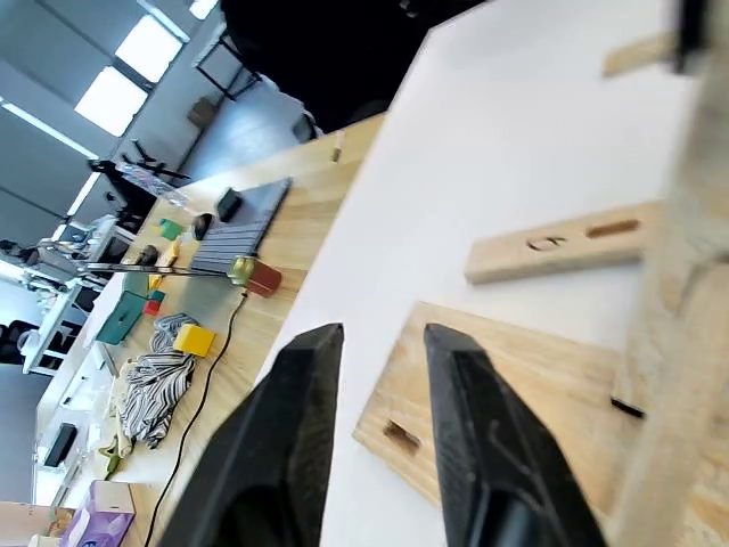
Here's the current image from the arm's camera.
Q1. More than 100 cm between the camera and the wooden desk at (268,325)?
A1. no

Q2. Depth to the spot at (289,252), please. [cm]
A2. about 57.8 cm

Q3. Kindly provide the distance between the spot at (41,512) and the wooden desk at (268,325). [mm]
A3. about 595 mm

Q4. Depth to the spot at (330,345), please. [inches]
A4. about 3.2 in

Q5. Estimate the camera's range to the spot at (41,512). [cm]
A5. about 63.0 cm

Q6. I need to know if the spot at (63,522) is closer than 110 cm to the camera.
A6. yes

